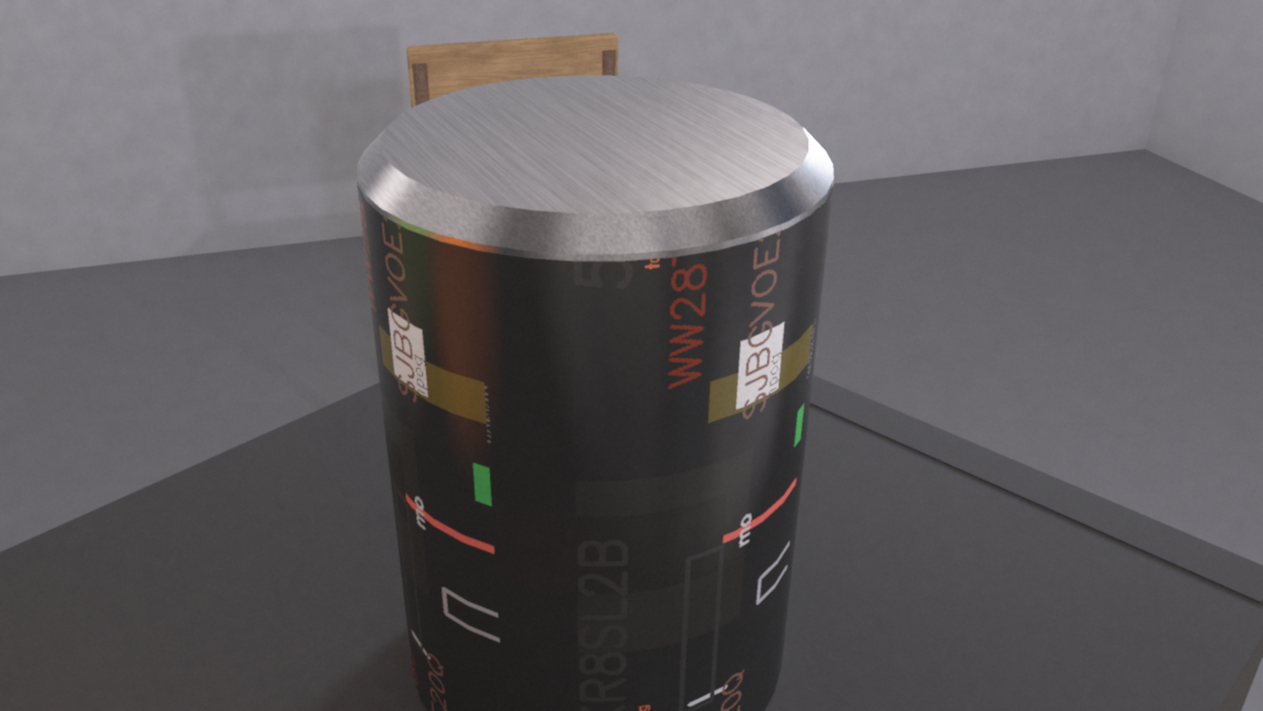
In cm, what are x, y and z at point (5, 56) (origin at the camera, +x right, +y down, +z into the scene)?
(-163.9, -78.3, 292.1)

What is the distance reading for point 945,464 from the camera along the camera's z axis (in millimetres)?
289

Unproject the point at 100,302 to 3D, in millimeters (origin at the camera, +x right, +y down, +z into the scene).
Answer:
(-1448, -144, 3042)

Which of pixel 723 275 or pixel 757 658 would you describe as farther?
pixel 757 658

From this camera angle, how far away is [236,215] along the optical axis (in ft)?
10.853

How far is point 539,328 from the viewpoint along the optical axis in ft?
0.491

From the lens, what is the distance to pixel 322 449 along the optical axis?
0.954 feet

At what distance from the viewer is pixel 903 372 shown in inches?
109.10

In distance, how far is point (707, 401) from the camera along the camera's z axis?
159 millimetres

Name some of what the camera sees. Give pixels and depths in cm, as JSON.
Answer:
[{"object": "can", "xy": [595, 387], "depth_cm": 15.3}]

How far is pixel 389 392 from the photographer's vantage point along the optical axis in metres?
0.176

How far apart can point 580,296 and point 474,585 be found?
57mm

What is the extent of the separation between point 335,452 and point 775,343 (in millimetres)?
163

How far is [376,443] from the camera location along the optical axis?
0.963ft

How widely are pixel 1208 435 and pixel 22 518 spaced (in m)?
2.550

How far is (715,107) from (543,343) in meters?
0.059

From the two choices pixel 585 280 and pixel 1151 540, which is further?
pixel 1151 540

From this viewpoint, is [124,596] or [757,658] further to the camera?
[124,596]
